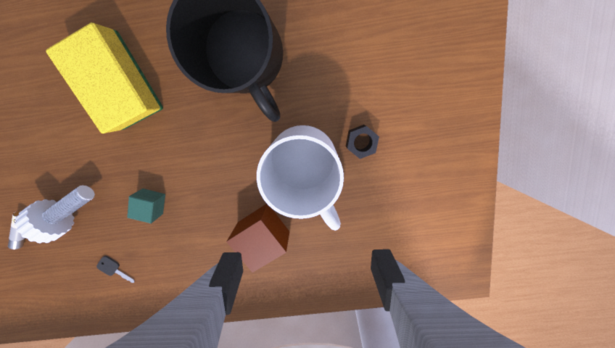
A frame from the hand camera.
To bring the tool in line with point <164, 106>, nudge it left.
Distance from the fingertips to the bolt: 0.338 meters.
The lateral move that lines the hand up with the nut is 0.073 meters right.
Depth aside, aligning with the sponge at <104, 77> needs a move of 0.196 meters left and 0.092 meters up.
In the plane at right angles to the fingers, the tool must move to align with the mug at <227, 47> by 0.081 meters left and 0.121 meters up.
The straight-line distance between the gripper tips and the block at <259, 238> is 0.161 meters.
